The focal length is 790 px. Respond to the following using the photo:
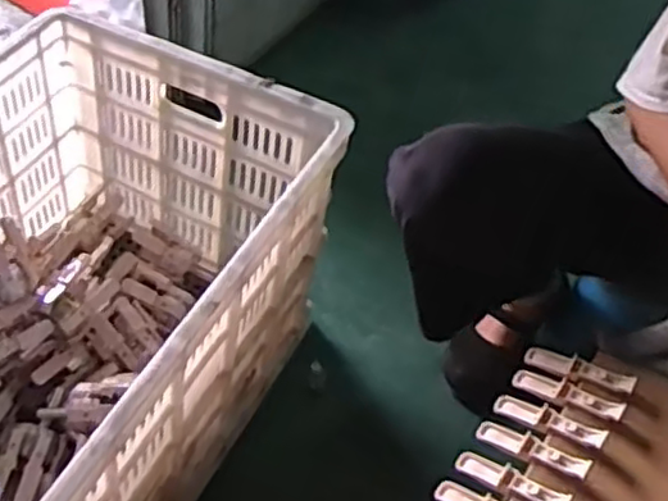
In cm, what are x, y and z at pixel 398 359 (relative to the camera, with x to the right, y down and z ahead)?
(8.9, 16.6, 125.5)

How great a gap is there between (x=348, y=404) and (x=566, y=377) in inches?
15.68

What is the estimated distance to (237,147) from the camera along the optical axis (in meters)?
1.102

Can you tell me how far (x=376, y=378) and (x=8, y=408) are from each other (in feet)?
1.827

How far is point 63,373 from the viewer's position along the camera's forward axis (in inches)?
43.10

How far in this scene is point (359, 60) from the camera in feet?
5.653

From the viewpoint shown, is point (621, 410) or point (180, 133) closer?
point (621, 410)

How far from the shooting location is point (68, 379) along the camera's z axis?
109.6cm

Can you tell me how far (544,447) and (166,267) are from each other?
0.668 m

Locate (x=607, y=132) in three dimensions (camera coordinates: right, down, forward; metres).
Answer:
(0.337, -0.151, 1.087)

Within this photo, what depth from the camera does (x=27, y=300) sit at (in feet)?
3.449

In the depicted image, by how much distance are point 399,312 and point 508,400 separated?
1.374ft

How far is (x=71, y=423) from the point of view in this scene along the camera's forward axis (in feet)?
3.225

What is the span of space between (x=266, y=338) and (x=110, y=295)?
0.236 m

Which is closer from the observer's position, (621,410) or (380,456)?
(621,410)

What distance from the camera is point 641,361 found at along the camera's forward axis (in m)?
0.890

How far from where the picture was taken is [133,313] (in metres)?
1.123

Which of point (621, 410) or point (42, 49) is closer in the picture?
point (621, 410)

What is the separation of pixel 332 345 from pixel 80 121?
0.543m

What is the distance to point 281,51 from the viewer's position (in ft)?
6.025

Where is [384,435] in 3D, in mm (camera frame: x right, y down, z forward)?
(61, 255, 1138)
